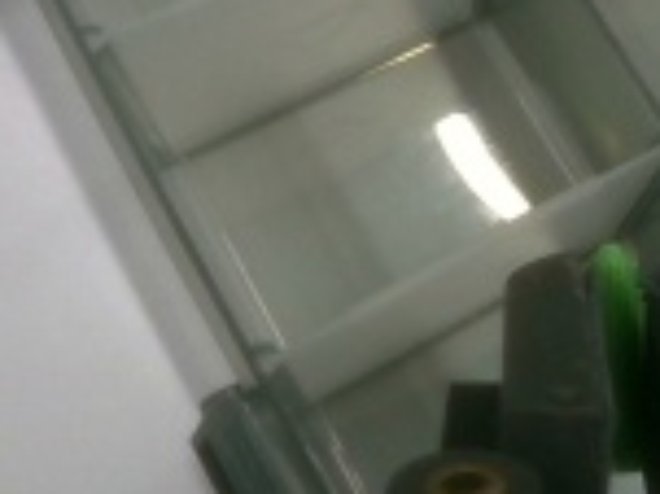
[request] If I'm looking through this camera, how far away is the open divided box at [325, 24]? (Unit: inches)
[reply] 5.9 inches
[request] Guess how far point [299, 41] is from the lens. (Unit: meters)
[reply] 0.152 meters
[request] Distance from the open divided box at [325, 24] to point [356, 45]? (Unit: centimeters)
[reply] 1.1 centimeters
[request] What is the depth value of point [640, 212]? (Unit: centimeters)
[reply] 14.3 centimeters
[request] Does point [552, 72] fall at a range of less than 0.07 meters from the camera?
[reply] No
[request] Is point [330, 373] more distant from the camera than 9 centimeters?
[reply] Yes
